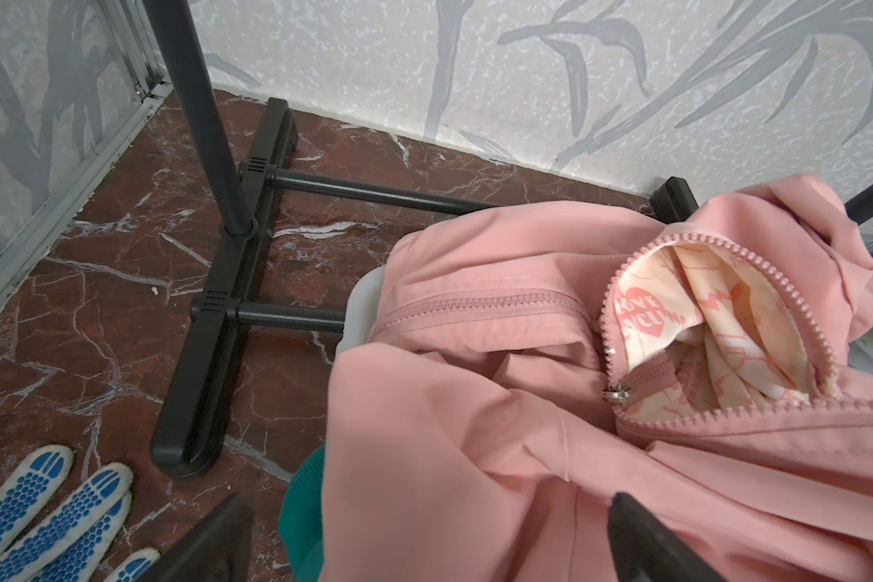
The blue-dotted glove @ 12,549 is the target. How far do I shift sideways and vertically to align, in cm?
left: 25.9, then down: 13.9
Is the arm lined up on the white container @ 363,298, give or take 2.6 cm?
no
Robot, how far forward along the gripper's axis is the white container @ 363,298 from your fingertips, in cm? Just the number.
15.4
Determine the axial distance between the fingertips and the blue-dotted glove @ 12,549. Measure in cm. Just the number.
7.7
